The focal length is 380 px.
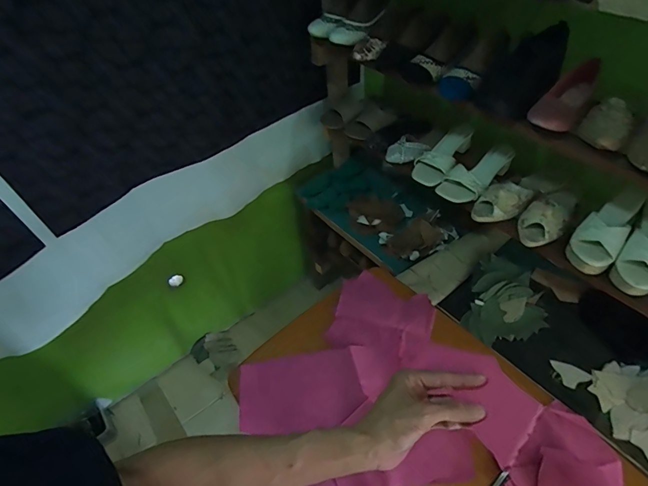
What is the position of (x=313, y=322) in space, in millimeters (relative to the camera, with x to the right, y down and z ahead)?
(-25, 183, 873)

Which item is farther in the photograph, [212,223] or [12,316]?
[212,223]

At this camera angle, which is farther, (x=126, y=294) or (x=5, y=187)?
(x=126, y=294)

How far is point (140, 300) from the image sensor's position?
1334 millimetres

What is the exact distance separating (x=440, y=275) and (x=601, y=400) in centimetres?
43.2

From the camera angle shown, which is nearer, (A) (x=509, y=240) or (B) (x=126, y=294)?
(A) (x=509, y=240)

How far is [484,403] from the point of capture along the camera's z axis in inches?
16.18

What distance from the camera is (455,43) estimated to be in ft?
2.691

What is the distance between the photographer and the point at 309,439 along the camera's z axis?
39.5 centimetres

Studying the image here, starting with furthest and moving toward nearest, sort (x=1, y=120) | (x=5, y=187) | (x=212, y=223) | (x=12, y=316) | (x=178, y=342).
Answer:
1. (x=178, y=342)
2. (x=212, y=223)
3. (x=12, y=316)
4. (x=5, y=187)
5. (x=1, y=120)

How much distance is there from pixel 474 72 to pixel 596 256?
0.433 meters

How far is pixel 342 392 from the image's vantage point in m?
0.789

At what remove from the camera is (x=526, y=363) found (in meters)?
1.032

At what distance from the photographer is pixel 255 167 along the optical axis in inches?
46.83

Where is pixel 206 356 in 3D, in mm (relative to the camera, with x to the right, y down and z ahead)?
(-502, 487, 1620)

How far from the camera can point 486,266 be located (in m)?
0.992

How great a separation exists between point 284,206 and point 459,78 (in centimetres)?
73.6

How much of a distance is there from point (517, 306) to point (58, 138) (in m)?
1.158

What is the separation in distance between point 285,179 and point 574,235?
893mm

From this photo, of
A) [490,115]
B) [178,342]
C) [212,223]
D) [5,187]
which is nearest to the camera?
[490,115]

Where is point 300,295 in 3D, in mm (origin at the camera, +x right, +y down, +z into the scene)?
(-106, 238, 1721)

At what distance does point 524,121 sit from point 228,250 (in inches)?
38.86

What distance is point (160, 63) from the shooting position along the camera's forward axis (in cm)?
86.2
